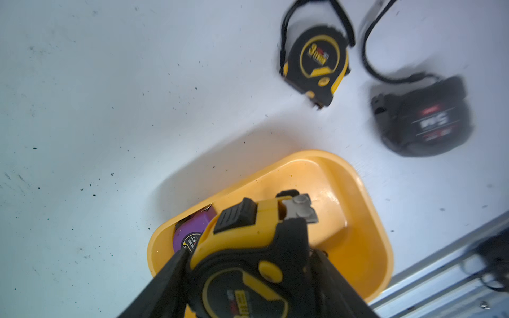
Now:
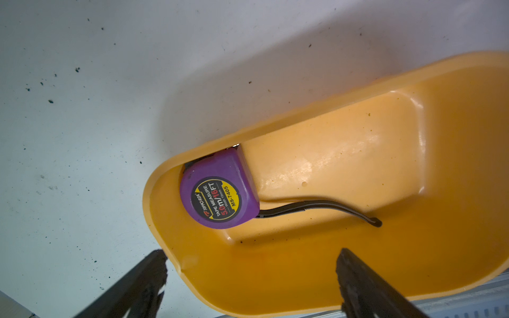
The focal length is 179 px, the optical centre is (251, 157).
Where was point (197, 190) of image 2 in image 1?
[184, 243]
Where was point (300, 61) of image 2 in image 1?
[241, 151]
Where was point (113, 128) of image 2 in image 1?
[131, 206]
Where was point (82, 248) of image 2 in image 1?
[102, 309]
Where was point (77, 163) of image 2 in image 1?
[106, 235]
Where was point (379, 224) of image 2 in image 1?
[327, 255]
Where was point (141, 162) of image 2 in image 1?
[149, 228]
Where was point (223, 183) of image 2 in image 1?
[200, 235]
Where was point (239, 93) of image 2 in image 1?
[208, 174]
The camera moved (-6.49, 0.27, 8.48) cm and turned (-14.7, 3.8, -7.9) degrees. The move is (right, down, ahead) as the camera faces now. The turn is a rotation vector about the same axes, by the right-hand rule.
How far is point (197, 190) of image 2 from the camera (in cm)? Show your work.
Match in image 1: (184, 243)
Lens distortion: small
With the camera's turn undone = (184, 243) rotated by (14.7, -3.8, 7.9) degrees = (168, 183)
Disparity in x = 168 - 197 = -29 px
Pixels from centre = 168 - 251 = -83 px
Depth = (focal length * move right - pixels from centre * move ahead) / disparity = (179 * (-6.49) - (-83) * 8.48) / (-29) = (-1161.71 - (-703.84)) / (-29) = -457.87 / (-29) = 15.8 cm
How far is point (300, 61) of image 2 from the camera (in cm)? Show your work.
Match in image 1: (241, 151)
Lens distortion: small, but non-square pixels can throw off triangulation
Depth: about 14.6 cm
